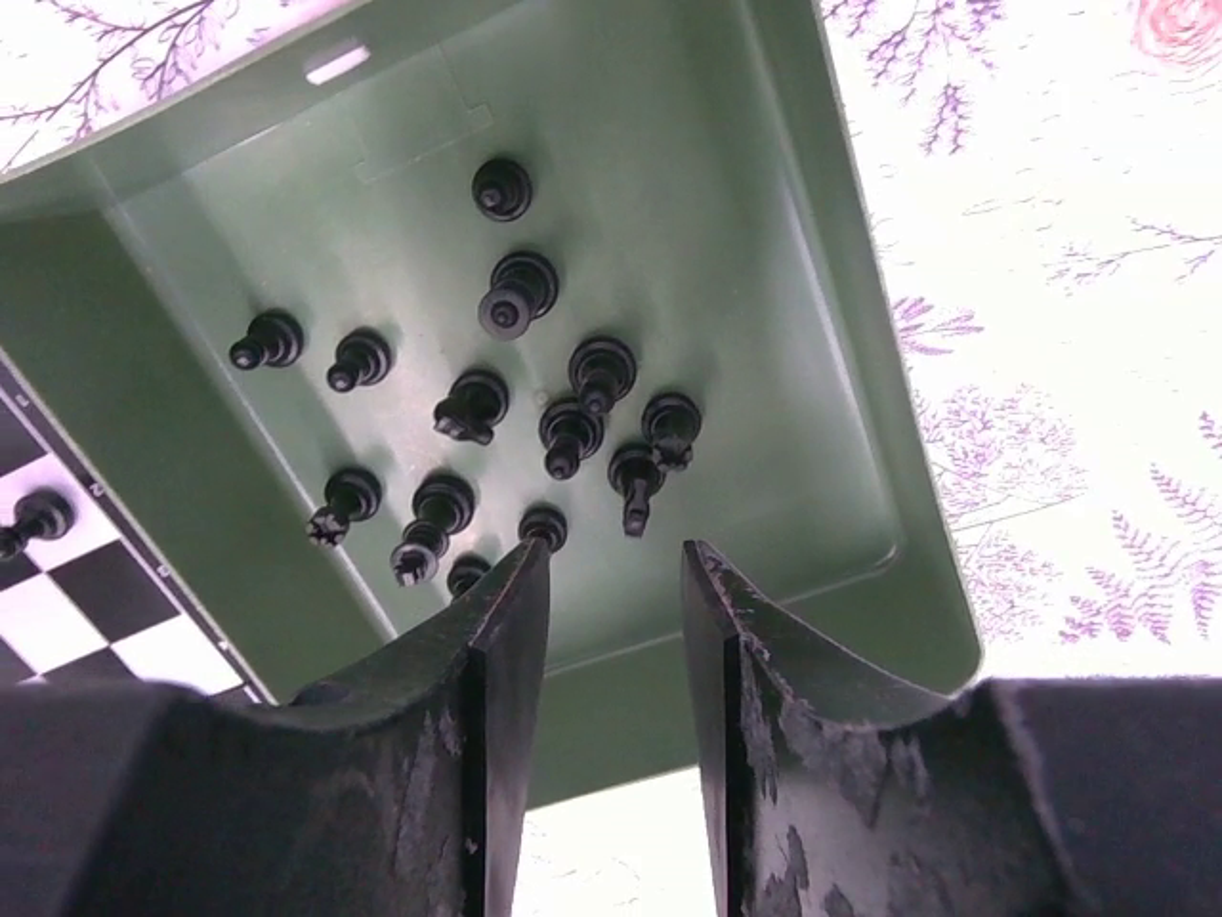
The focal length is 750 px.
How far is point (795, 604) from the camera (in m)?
0.249
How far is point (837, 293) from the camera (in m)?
0.204
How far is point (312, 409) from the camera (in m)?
0.227
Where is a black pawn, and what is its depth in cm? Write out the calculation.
Location: (273, 342)
Opposite edges: (239, 340), (302, 340)
Span in pixels = 302 − 239 = 63 px
Physical span ≈ 1.8 cm
Depth = focal length × physical span ÷ span in pixels = 750 × 1.8 ÷ 63 = 21.4 cm
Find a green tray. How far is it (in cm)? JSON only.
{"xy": [673, 125], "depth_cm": 19.1}
